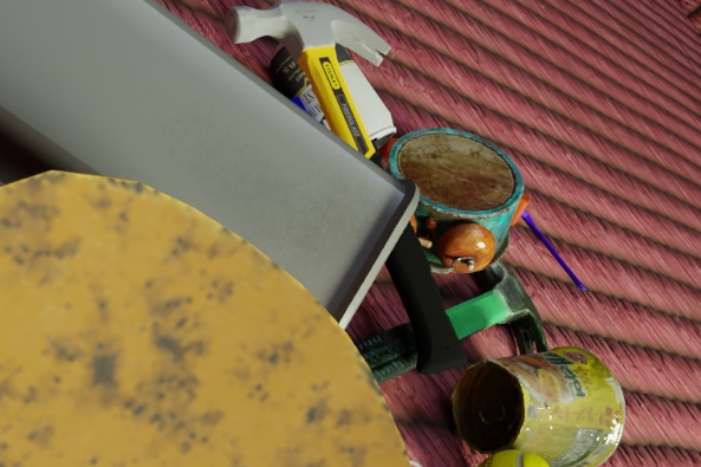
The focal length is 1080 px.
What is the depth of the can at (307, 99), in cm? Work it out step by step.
Endpoints: (281, 47), (392, 136)
Physical size ≈ 12.1 cm
Apparent size = √((392 − 281)² + (136 − 47)²) = 142 px
Depth = focal length × physical size / apparent size = 1080 × 12.1 / 142 = 92.0 cm
